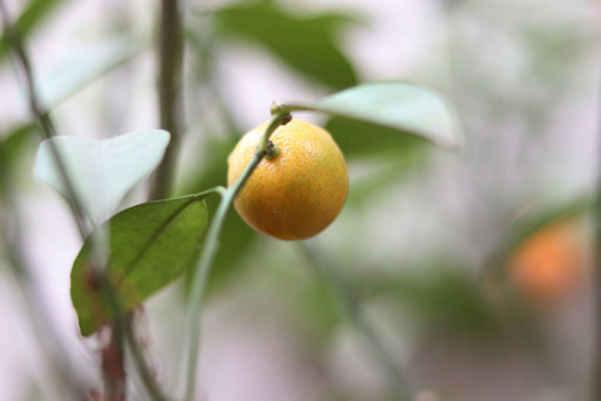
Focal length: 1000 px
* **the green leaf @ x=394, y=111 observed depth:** 26.3 centimetres
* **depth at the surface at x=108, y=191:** 23.0 centimetres
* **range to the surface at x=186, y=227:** 26.1 centimetres
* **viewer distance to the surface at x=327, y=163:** 26.2 centimetres
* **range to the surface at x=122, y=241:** 25.7 centimetres
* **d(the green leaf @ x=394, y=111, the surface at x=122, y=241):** 7.9 centimetres
